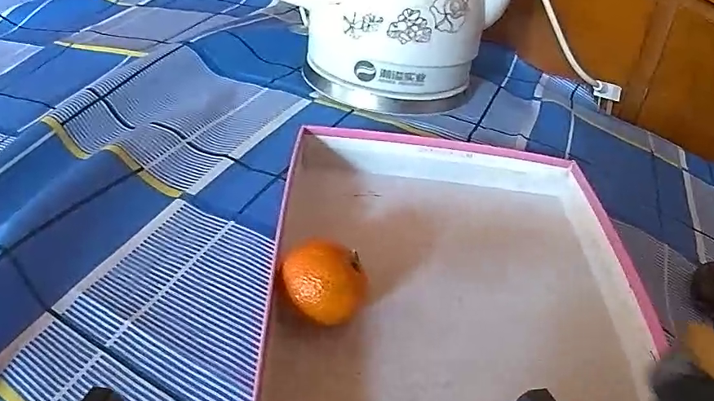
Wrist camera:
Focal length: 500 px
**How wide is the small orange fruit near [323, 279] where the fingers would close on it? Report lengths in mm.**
34

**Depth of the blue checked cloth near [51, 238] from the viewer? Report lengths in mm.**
241

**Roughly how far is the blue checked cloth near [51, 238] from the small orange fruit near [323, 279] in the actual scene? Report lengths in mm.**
148

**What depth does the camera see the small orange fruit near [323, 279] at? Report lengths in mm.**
208

